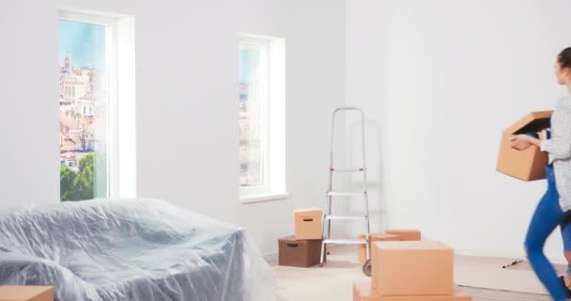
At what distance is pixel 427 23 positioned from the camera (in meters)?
6.45

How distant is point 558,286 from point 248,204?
2856 mm

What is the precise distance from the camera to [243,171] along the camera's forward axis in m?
6.15

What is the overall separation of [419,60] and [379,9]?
25.3 inches

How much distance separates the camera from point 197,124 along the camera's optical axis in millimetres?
5332

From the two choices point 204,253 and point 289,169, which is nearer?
point 204,253

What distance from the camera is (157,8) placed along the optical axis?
4965 mm

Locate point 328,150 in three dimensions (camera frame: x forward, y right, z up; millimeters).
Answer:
(6723, 389, -4)

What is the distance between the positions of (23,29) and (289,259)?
8.86 ft

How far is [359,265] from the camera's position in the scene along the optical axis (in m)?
5.81

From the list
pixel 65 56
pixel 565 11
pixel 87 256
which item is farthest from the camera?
pixel 565 11

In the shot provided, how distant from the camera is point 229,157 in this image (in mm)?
5637

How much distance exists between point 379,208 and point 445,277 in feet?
10.8

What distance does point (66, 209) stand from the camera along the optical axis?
3.79 metres

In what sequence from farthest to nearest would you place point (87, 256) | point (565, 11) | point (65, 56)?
point (565, 11) > point (65, 56) > point (87, 256)

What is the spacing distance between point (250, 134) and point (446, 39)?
1.87 meters

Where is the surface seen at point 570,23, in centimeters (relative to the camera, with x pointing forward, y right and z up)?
(575, 222, 98)

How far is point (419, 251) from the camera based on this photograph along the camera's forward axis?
3488 mm

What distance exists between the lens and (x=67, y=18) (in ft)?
15.2

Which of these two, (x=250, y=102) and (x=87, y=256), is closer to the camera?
(x=87, y=256)

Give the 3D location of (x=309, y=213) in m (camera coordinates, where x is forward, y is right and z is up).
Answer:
(5.77, 0.19, -0.50)

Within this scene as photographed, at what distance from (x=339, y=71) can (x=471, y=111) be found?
51.9 inches
